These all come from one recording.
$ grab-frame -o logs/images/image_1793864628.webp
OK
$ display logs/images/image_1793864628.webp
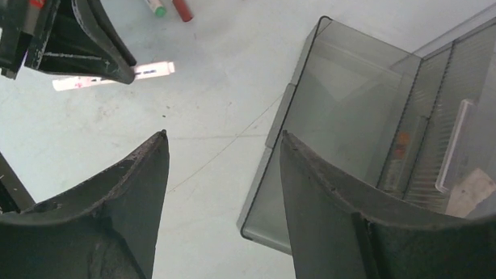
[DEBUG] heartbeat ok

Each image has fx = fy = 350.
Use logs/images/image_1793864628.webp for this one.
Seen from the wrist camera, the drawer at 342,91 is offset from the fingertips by 138 mm to the right.
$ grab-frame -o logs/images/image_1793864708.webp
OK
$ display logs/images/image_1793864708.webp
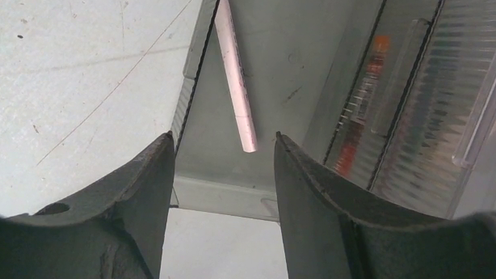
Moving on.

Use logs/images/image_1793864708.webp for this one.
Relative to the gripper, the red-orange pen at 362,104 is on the right.
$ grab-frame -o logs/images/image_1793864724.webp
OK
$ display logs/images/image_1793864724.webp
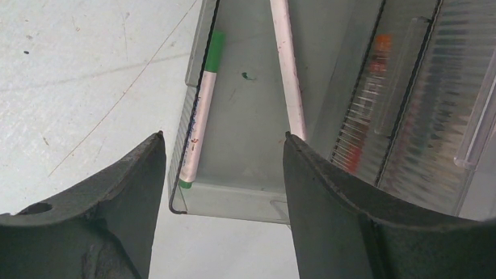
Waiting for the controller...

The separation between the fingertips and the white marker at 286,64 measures 139 mm.
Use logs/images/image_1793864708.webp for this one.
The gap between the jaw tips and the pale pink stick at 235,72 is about 122 mm.
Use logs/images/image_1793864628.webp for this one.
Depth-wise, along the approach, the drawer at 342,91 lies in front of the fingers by 184 mm.
